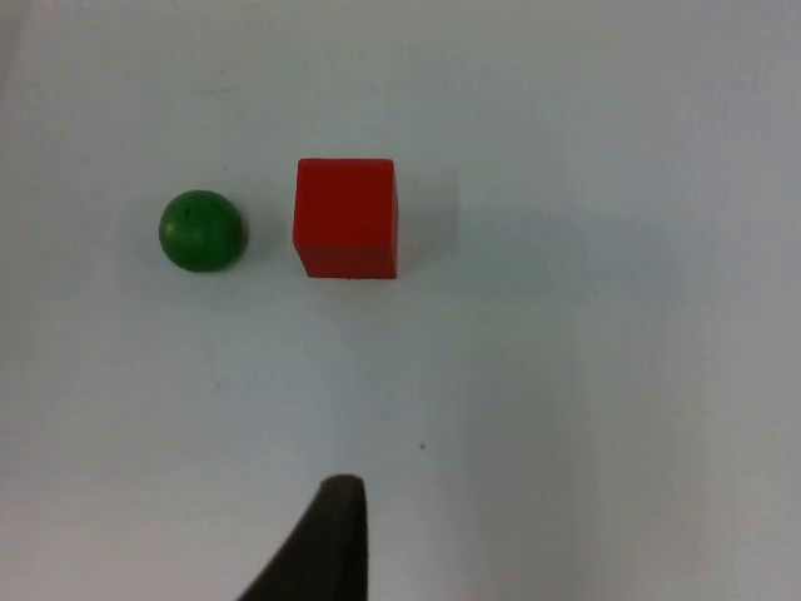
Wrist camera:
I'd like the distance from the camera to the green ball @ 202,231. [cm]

38.8 centimetres.

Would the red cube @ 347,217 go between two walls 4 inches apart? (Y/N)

Y.

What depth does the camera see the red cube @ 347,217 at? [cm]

36.8 centimetres.

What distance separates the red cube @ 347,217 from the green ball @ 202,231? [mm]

78 millimetres.

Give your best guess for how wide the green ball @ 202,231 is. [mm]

44 millimetres.

